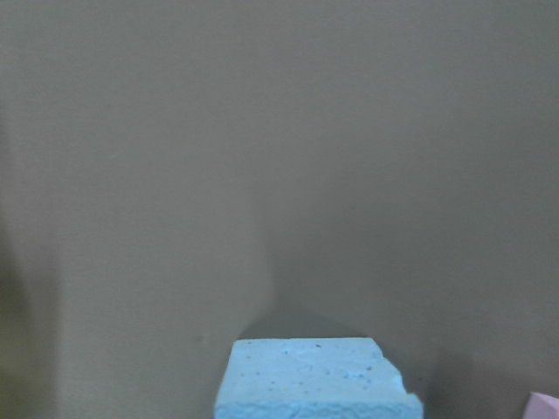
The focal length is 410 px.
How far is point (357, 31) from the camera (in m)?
0.178
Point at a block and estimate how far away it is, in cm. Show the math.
Pixel: (328, 377)
Edges: (224, 378), (401, 378)
Size in pixels = 401 − 224 = 177 px
Physical size ≈ 5.9 cm
Distance from the camera = focal length × physical size ÷ size in pixels = 410 × 5.9 ÷ 177 = 13.7 cm
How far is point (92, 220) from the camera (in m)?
0.175
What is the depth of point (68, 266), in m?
0.174
